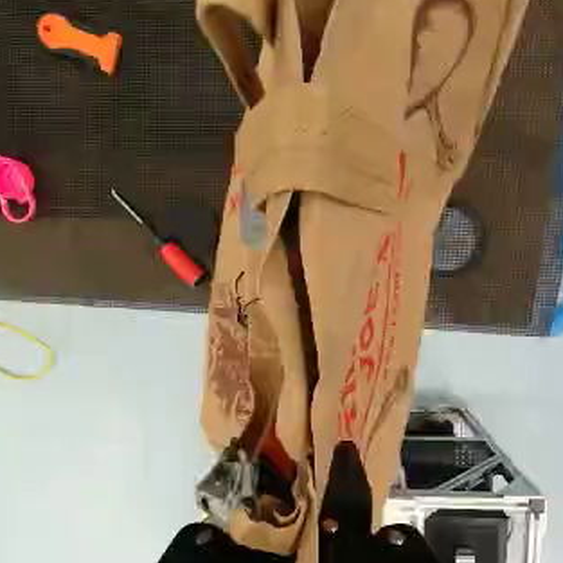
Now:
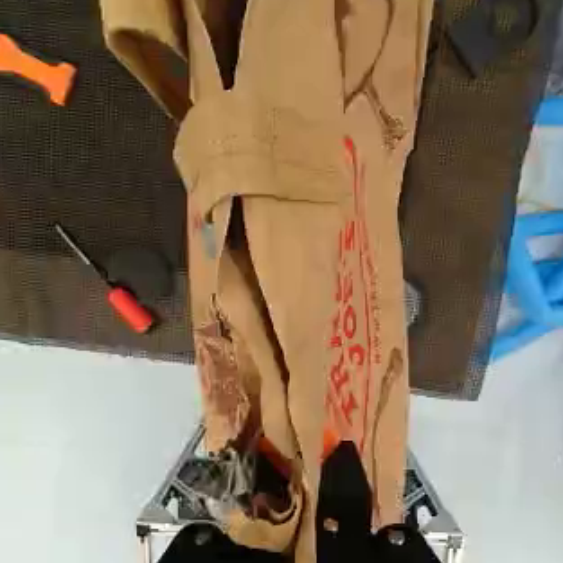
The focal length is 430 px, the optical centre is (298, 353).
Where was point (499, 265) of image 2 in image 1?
out of view
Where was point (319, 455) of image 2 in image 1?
moved
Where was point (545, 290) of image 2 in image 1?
out of view
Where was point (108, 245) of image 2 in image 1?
[160, 205]
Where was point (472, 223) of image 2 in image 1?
[530, 139]
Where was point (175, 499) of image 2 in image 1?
hidden
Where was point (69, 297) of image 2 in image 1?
[126, 259]
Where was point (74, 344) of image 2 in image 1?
[133, 304]
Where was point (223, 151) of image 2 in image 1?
moved
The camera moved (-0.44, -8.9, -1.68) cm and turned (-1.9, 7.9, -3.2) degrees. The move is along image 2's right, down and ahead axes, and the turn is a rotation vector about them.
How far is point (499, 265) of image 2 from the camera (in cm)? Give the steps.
In image 1: out of view, so can't triangulate
Estimated depth ≈ 54.1 cm
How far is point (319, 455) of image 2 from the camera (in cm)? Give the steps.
In image 1: it moved, so can't triangulate
Estimated depth ≈ 14.5 cm
